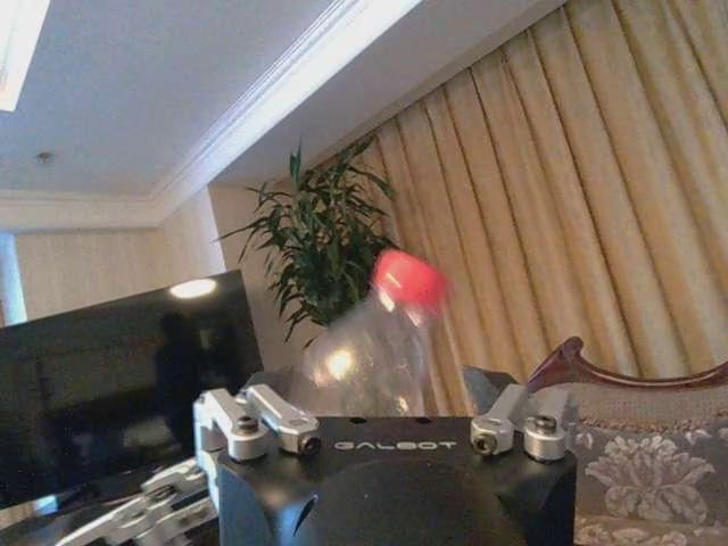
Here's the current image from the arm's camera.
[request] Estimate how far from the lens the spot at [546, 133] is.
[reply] 214.9 cm
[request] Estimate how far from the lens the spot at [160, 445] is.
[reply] 228.2 cm
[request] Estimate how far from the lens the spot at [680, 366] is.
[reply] 185.9 cm
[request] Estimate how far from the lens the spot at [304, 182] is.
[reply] 235.5 cm
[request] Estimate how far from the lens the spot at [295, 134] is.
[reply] 250.3 cm
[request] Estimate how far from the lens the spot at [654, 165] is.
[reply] 185.9 cm
